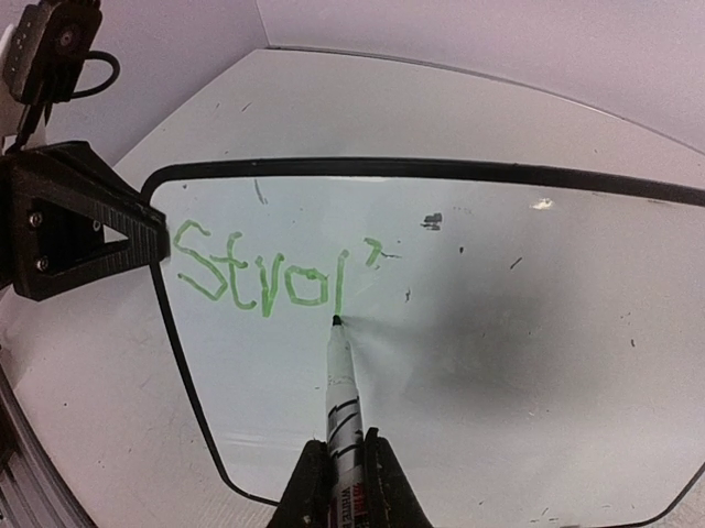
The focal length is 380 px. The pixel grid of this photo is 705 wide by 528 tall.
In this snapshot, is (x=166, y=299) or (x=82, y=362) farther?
(x=82, y=362)

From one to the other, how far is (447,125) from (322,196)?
0.368m

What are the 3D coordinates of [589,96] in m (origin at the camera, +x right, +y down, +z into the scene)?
(0.360, -0.249, 0.439)

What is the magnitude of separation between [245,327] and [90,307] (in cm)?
33.0

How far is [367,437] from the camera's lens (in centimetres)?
9.0

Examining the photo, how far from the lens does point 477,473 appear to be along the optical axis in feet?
0.529

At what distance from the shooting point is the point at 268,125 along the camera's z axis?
49.5 centimetres

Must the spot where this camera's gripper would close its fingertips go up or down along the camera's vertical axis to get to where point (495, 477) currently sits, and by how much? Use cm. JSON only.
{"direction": "down", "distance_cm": 5.6}

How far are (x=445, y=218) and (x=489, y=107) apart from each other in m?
0.409

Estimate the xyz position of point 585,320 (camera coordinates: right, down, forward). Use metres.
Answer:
(0.088, 0.020, 0.119)

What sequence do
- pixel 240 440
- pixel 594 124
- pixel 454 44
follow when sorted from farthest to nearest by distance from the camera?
pixel 454 44
pixel 594 124
pixel 240 440

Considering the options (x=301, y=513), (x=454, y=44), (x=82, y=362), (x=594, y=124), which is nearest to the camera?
(x=301, y=513)

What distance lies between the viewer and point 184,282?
5.87 inches

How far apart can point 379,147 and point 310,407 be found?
336 mm

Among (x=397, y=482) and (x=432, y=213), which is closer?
(x=397, y=482)

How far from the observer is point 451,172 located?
4.34 inches

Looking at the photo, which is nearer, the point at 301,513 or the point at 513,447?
the point at 301,513

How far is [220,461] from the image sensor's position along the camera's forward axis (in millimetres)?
199

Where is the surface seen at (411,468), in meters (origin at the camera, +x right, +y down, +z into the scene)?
(0.033, 0.100, 0.167)

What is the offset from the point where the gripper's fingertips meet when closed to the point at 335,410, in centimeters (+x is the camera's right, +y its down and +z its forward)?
(-0.5, -1.1, 0.5)

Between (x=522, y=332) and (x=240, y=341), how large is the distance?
113 mm

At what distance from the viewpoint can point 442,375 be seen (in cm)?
14.1

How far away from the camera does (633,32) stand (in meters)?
0.327

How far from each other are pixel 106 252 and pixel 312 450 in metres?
0.122

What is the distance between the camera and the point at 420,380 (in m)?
0.144

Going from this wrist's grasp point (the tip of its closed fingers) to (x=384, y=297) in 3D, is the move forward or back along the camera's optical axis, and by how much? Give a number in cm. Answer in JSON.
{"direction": "forward", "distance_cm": 3.8}

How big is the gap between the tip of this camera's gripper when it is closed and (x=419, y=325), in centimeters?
5.6
